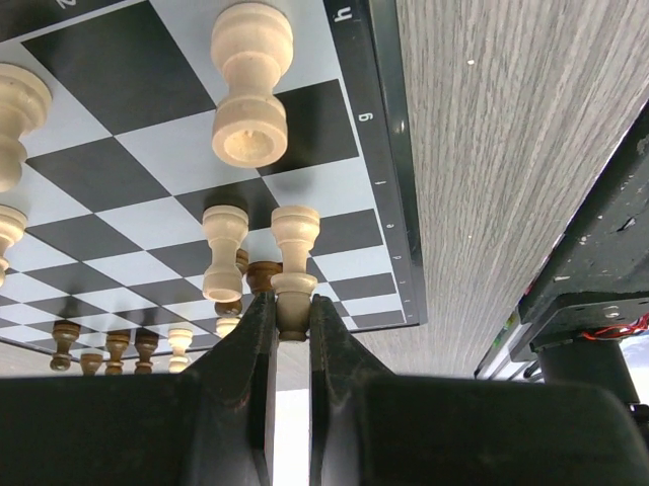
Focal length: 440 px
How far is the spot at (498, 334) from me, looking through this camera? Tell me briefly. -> The depth is 43.6 centimetres.
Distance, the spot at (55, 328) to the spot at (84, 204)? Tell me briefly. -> They're about 15.4 centimetres apart.
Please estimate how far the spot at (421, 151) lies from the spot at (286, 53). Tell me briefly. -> That's roughly 8.4 centimetres.
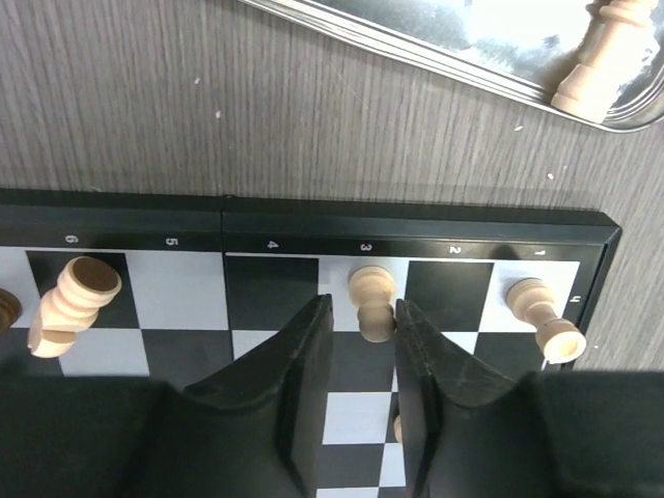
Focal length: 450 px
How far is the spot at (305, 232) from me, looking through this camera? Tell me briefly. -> The depth is 15.3 centimetres.
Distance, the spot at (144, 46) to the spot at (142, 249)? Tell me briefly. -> They're about 6.4 centimetres apart.
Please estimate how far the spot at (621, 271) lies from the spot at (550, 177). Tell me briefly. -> That's roughly 5.9 centimetres.
